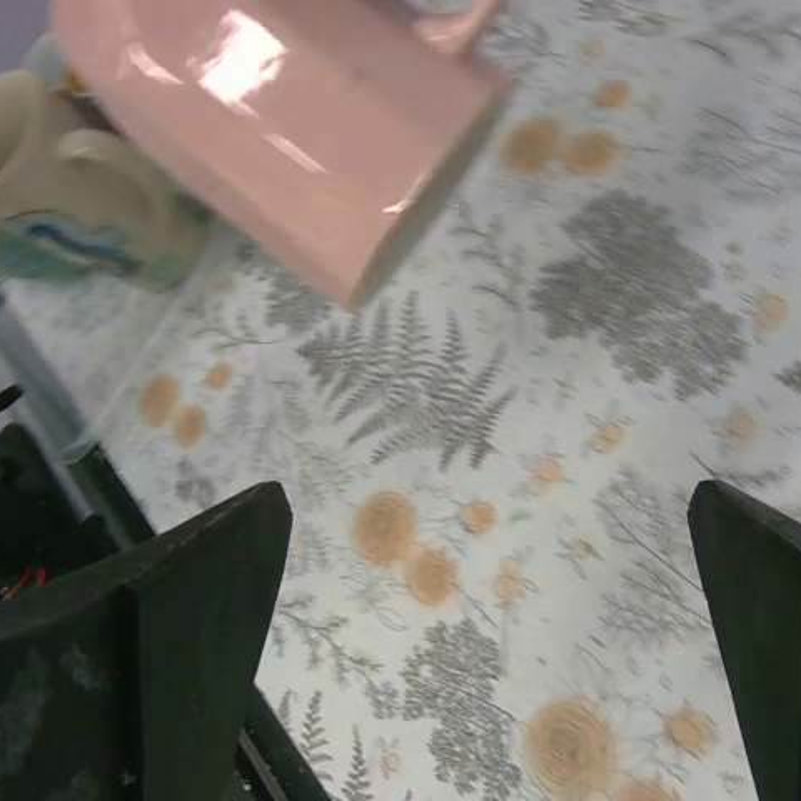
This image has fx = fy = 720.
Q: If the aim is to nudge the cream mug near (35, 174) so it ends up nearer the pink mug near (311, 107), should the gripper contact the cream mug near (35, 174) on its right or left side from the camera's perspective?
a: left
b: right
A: a
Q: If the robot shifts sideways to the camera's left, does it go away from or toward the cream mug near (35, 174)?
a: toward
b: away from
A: a
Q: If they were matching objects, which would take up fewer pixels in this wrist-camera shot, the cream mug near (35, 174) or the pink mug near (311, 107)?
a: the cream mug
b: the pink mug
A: a
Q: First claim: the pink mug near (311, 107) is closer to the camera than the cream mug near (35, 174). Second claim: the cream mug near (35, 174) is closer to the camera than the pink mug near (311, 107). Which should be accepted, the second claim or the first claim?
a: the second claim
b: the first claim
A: b
